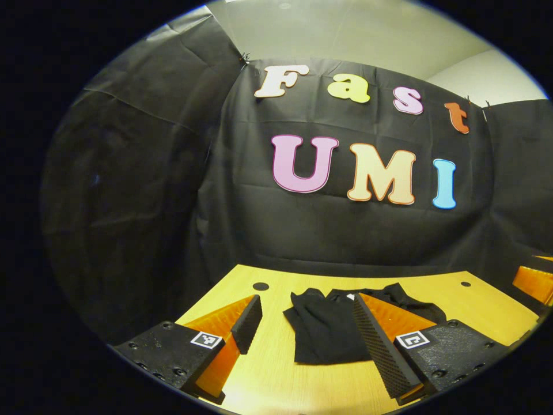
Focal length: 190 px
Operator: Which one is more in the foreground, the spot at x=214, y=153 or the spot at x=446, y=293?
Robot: spot at x=446, y=293
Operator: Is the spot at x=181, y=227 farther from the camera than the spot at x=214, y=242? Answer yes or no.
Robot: No
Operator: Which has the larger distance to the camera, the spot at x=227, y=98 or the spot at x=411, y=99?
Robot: spot at x=227, y=98
